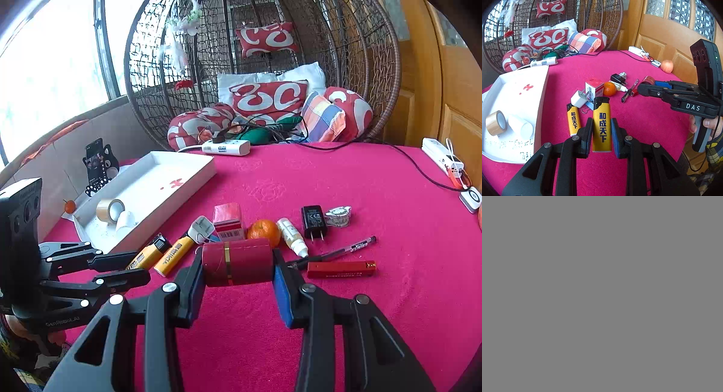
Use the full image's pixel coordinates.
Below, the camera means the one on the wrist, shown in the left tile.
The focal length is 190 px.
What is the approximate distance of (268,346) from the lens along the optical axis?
135mm

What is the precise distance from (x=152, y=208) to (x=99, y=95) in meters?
0.852

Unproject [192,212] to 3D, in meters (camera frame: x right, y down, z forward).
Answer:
(-0.082, 0.015, 0.318)

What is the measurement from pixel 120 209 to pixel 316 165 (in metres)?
0.418

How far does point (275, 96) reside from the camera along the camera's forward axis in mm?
752

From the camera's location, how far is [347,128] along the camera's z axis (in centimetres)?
37.8

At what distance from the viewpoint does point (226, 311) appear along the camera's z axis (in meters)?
0.173

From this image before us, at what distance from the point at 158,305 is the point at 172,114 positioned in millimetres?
820

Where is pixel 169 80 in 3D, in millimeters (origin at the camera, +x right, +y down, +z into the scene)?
(-328, -581, 686)

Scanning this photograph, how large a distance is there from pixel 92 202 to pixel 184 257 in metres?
0.335

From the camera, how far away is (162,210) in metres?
0.294

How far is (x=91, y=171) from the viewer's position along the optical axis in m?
0.431

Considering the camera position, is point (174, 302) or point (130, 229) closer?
point (174, 302)

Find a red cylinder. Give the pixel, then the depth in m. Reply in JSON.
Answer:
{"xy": [238, 261], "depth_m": 0.102}

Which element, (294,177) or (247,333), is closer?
(247,333)

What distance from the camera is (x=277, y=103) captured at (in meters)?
0.754

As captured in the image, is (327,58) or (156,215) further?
(327,58)

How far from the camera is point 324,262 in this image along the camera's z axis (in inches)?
6.93
